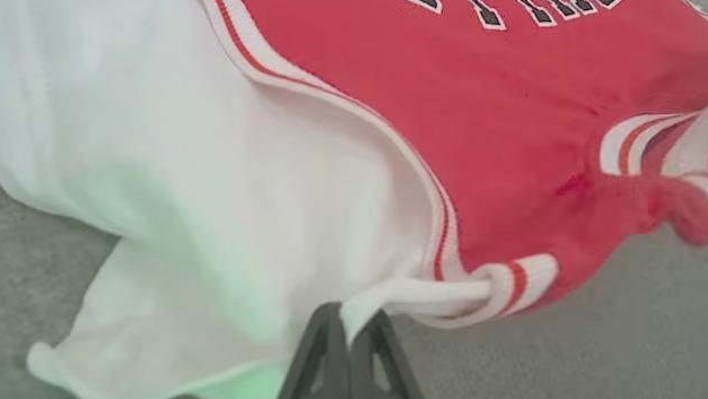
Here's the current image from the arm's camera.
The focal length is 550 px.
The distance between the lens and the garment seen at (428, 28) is 23.1 cm.
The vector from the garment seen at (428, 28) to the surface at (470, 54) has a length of 2.1 cm.
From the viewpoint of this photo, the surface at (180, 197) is 12.3 cm away.
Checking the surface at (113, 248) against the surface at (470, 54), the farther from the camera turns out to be the surface at (470, 54).
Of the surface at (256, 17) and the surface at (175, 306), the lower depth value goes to the surface at (175, 306).
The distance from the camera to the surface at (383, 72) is 20.4 cm.
